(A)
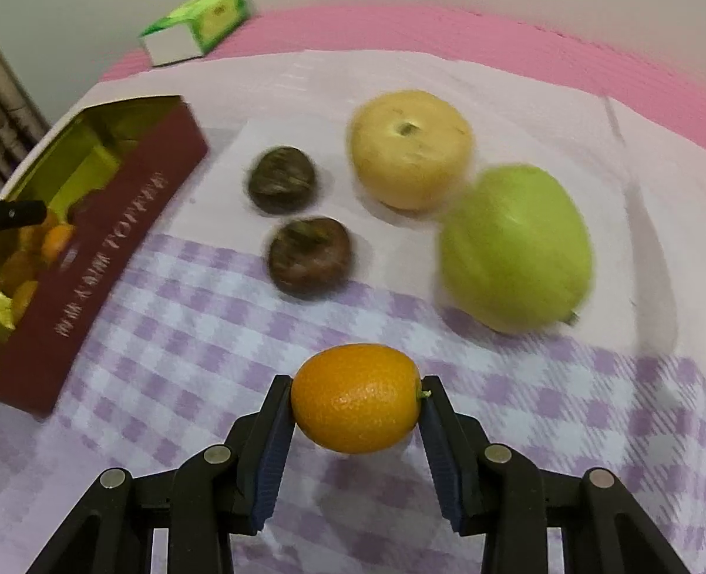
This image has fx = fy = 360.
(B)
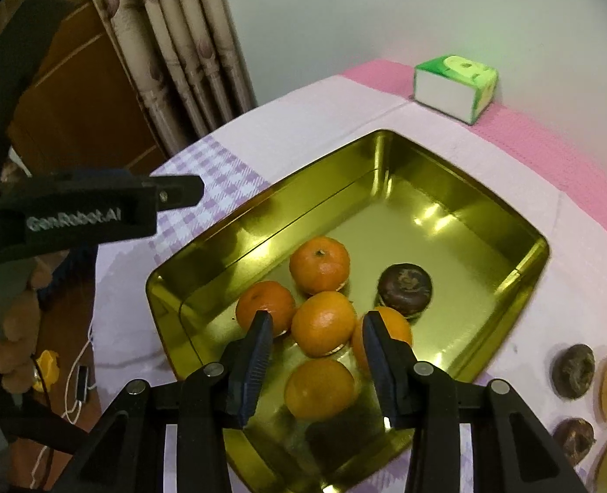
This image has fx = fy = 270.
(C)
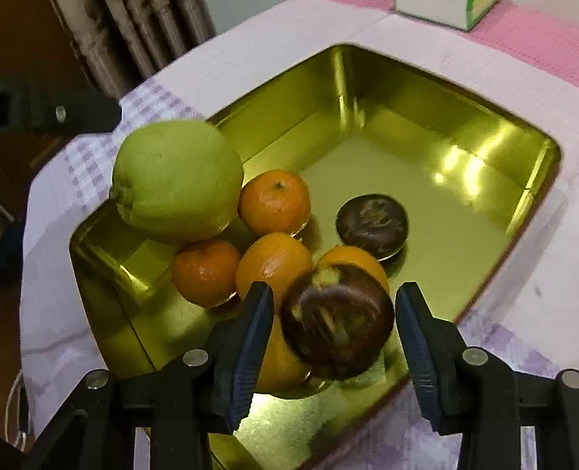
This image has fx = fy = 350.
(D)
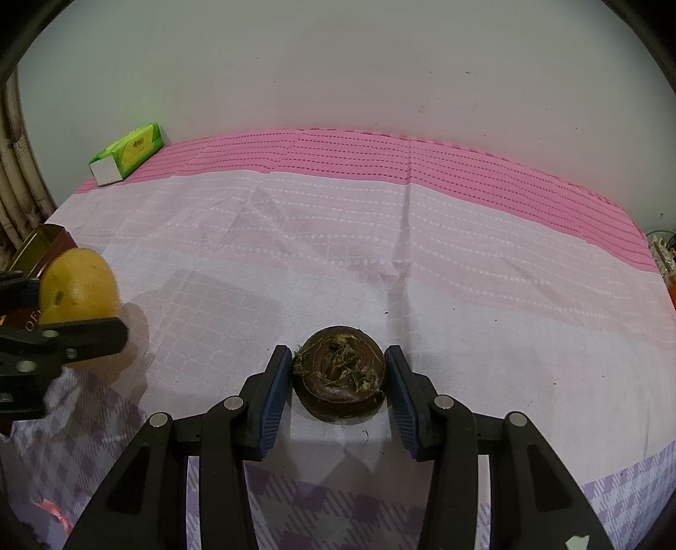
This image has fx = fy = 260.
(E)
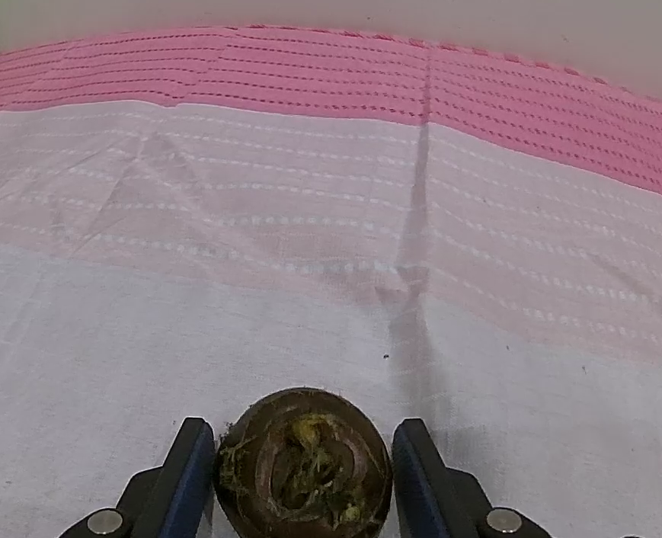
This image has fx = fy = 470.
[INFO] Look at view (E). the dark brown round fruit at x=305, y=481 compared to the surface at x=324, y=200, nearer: dark brown round fruit at x=305, y=481
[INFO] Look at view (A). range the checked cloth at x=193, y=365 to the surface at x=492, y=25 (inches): 17.2
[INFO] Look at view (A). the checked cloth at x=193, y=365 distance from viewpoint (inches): 6.5
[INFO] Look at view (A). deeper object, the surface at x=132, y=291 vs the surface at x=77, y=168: surface at x=77, y=168
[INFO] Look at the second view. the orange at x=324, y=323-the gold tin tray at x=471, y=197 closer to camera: orange
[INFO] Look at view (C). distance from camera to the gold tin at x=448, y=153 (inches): 8.1
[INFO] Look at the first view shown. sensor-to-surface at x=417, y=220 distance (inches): 7.4
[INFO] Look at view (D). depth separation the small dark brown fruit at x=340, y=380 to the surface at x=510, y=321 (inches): 1.5
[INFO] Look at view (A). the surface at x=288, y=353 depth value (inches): 6.3
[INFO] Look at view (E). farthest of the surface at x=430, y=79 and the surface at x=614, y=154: surface at x=430, y=79
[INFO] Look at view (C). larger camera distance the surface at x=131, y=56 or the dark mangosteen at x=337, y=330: surface at x=131, y=56
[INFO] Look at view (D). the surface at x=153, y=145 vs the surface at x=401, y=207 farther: surface at x=153, y=145
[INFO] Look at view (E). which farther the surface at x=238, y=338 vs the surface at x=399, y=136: surface at x=399, y=136
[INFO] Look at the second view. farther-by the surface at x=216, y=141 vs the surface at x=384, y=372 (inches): 10.1
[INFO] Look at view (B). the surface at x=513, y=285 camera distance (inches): 6.4
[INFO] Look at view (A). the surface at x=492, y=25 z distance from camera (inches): 12.2
